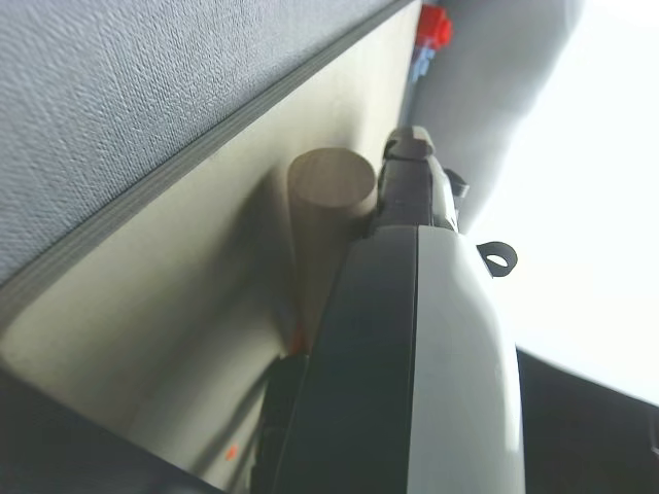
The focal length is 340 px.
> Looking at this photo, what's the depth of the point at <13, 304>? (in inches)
2.0 in
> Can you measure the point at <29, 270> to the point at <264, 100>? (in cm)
6.5 cm
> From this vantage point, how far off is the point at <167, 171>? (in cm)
7.0 cm
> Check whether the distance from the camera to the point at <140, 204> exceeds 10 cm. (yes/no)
no
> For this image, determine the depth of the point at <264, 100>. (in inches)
3.6 in
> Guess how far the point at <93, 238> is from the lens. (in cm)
5.8 cm
